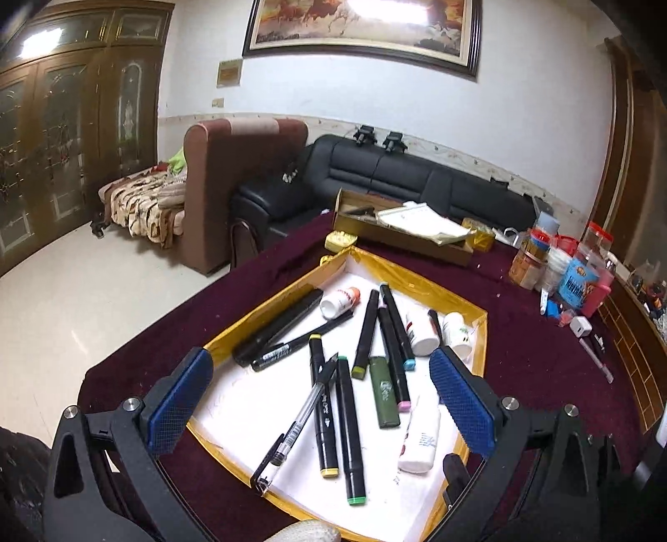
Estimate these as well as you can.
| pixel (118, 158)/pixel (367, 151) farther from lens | Pixel (118, 158). |
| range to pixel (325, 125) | 1.70 m. |
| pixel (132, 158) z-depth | 2.14 m. |
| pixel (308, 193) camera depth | 1.56 m. |
